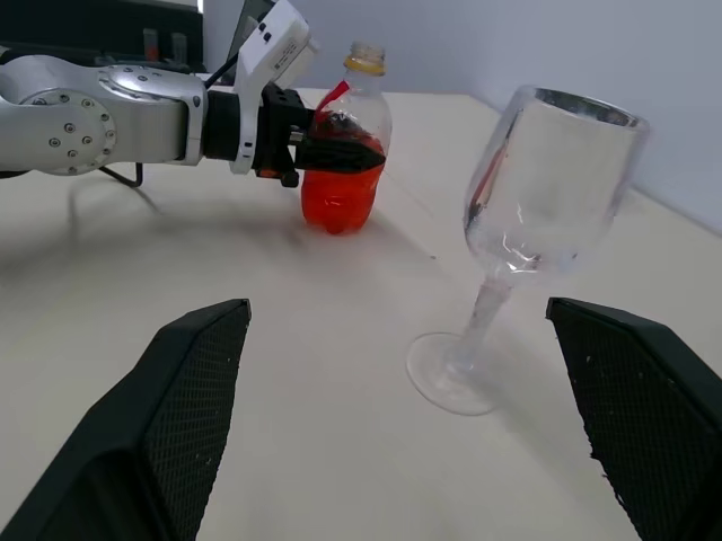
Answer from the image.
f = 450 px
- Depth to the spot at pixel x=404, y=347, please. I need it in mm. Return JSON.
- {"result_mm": 304}
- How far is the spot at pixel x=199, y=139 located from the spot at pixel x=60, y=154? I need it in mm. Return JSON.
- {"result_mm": 86}
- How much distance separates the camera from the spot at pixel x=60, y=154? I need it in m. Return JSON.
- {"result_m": 0.278}
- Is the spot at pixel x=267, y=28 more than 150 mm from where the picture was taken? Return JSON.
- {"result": true}
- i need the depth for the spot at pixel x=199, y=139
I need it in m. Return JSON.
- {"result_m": 0.320}
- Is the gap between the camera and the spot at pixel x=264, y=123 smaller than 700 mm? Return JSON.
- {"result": true}
